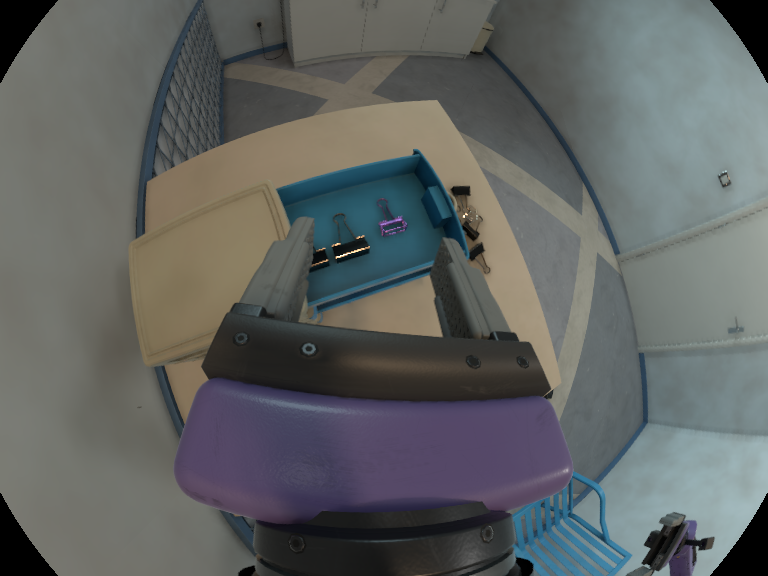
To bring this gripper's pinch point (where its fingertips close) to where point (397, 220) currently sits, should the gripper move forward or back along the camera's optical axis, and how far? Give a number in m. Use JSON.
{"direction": "forward", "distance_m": 0.172}

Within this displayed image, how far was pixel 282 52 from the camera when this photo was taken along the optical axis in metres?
1.455

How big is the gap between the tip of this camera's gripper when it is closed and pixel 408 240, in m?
0.185

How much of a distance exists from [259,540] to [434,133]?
69.3cm

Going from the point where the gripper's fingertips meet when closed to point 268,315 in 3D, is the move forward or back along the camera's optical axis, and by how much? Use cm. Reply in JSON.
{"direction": "back", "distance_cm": 7.2}

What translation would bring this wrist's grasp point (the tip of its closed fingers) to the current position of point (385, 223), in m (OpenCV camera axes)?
(0.007, -0.057, 0.170)

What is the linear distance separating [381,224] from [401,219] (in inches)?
1.06

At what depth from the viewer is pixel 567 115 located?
4.928 ft

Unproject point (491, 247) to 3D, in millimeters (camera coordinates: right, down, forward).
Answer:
(229, -86, 521)

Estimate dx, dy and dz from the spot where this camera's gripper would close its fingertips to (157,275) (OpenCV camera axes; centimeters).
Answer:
(-25.3, 0.9, 6.8)

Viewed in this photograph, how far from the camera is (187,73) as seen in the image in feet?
2.243

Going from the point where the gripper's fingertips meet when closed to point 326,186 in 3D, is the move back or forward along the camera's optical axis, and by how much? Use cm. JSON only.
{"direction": "forward", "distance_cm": 15.7}

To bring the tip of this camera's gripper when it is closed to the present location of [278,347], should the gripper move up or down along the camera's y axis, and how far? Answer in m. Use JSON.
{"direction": "down", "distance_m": 0.038}

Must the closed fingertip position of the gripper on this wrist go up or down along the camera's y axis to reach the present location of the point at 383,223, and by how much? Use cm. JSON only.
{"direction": "up", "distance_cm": 5.7}

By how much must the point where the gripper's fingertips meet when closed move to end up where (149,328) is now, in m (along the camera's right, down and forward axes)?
(-0.258, 0.069, 0.057)

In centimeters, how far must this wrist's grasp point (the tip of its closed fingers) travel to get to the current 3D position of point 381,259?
16.8

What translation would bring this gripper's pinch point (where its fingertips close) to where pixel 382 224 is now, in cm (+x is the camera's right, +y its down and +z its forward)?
(0.3, -5.5, 16.8)

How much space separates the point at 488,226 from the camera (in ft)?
1.737

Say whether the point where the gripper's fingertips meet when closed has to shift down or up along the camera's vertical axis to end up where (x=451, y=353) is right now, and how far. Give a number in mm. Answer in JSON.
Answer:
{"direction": "down", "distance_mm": 41}
